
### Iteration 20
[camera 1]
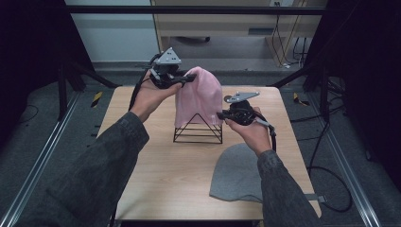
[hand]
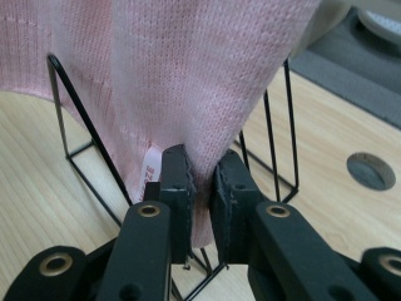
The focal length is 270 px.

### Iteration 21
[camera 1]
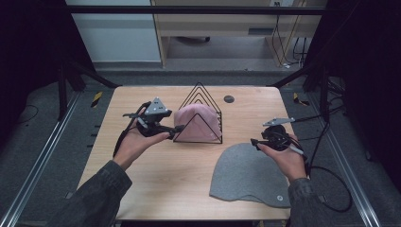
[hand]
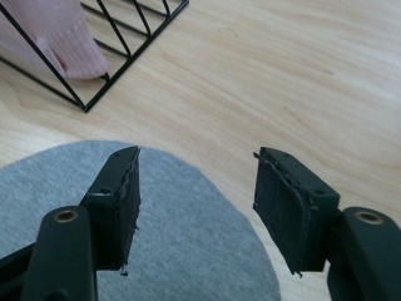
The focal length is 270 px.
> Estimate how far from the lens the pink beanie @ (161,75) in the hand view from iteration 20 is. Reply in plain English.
It's 4.4 inches away.
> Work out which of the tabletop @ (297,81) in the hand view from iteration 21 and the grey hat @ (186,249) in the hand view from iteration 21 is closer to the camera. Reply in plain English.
Closer: the grey hat
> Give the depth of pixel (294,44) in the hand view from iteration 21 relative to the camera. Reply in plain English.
Approximately 10.3 inches.
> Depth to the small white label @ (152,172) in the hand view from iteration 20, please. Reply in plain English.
Depth: 5.4 inches.
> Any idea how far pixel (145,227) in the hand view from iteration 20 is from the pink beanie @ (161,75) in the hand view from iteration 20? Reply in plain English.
Looks like 2.8 inches.
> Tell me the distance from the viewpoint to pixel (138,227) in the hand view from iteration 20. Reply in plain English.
Maybe 2.4 inches.
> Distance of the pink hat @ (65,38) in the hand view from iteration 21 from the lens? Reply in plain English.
Roughly 7.4 inches from the viewpoint.
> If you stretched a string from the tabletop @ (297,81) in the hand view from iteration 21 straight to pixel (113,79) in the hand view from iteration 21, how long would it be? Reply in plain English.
Estimated: 6.2 inches.
